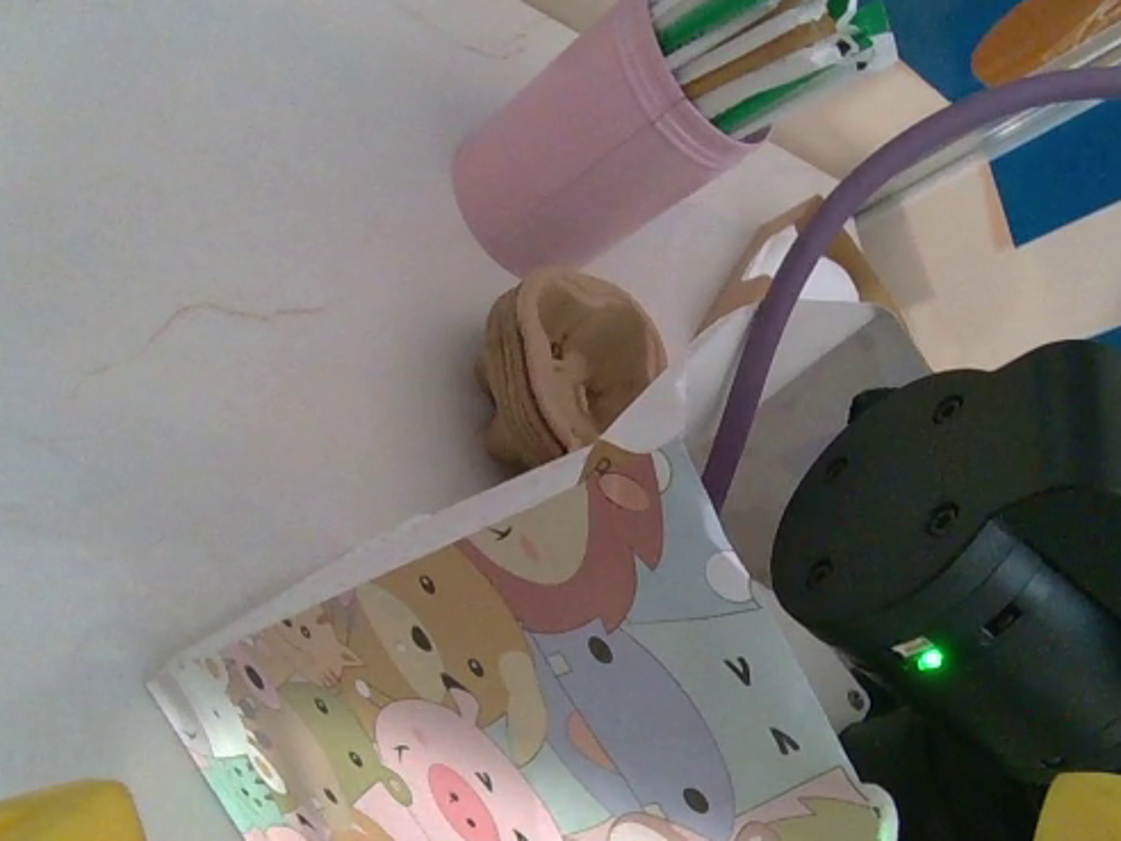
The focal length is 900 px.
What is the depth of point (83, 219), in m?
0.365
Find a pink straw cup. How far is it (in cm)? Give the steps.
Pixel: (600, 147)
Edge pixels: (537, 78), (641, 225)
Span in pixels = sqrt((641 - 537)^2 + (225 - 78)^2) = 180 px
Real span ≈ 9.5 cm
Distance = focal length * real span / span in pixels = 900 * 9.5 / 180 = 47.5 cm
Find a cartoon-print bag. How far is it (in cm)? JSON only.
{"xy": [529, 764], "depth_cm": 20.8}
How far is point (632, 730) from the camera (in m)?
0.184
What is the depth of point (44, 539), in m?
0.321
